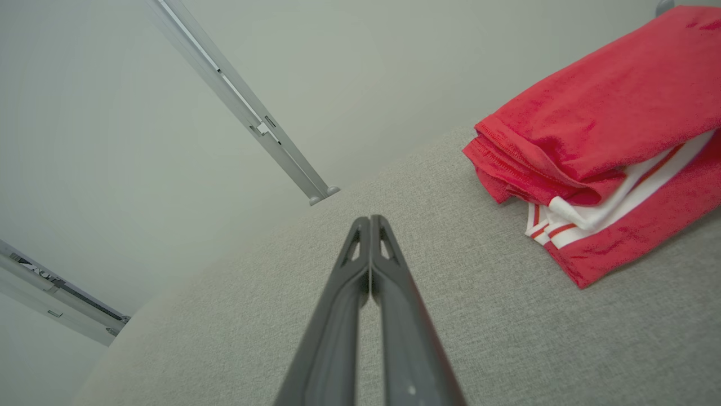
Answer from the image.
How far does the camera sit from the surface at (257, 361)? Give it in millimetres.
275 mm
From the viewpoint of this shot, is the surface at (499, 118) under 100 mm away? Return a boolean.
False
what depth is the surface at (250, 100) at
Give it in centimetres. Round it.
71 cm
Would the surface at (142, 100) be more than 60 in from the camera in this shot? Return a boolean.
False
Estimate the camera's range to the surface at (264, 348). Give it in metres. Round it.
0.28 m
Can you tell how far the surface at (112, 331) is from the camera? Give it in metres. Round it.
1.09 m
